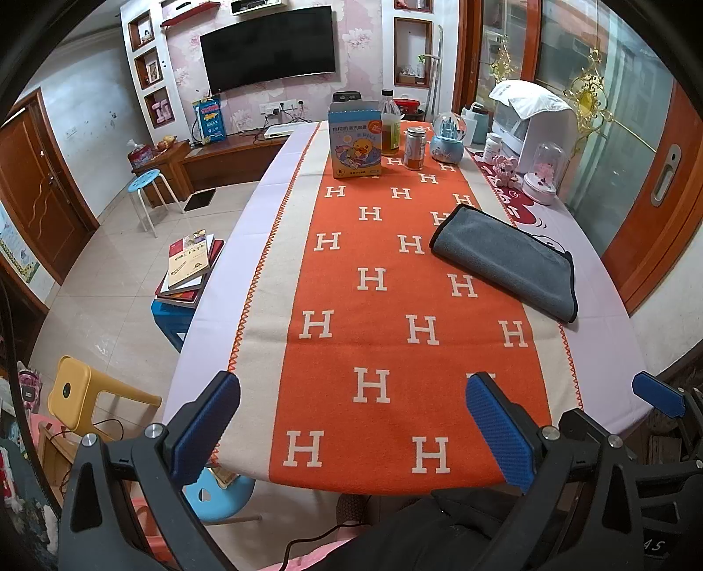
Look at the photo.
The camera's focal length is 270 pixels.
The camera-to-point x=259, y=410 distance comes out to 12 inches.
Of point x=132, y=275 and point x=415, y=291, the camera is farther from point x=132, y=275.
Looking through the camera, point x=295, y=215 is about 21 inches away.
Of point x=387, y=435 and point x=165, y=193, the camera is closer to point x=387, y=435.
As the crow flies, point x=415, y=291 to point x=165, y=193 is 99 inches.
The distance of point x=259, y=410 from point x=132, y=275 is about 77 inches.
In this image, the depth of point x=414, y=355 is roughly 14 inches.
